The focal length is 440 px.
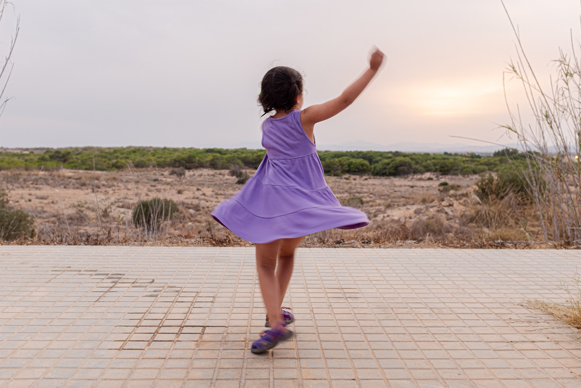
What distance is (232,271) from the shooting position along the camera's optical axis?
4.35m

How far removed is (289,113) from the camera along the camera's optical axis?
102 inches

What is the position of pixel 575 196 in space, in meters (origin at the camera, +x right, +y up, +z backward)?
(3.83, -0.04, -5.84)

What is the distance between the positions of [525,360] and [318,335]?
4.02 feet

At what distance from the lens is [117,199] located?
1772 cm

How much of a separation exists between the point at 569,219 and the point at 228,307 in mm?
4955

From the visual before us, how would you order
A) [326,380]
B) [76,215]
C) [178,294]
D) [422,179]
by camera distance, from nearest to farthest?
[326,380] → [178,294] → [76,215] → [422,179]

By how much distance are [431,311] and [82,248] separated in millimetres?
4040

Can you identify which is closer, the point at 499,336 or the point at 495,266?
the point at 499,336

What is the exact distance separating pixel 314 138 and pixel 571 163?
179 inches

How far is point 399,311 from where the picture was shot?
331 centimetres

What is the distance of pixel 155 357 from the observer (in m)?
2.51

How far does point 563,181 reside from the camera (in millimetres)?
5867

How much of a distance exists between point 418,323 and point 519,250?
3044 mm

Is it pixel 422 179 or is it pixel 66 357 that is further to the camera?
pixel 422 179

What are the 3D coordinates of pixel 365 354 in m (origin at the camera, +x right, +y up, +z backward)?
(0.44, -0.95, -2.58)

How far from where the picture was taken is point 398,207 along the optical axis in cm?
1703

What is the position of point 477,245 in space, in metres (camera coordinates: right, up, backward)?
(2.49, -0.69, -5.81)

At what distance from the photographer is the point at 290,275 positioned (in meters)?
2.80

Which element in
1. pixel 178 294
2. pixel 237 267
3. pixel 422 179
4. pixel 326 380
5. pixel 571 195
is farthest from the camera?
pixel 422 179

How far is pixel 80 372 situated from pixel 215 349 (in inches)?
28.8

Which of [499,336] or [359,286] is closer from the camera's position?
[499,336]

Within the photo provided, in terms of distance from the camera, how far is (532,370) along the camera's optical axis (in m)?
2.40
